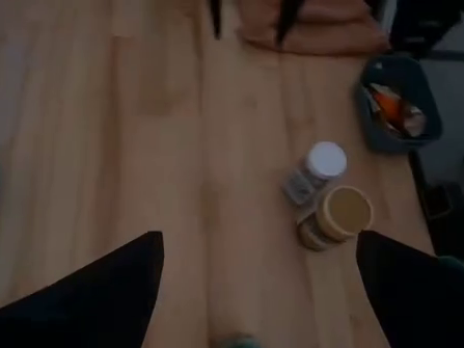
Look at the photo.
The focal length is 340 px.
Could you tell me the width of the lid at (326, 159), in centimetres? 4.8 centimetres
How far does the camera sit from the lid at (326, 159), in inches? 15.6 inches
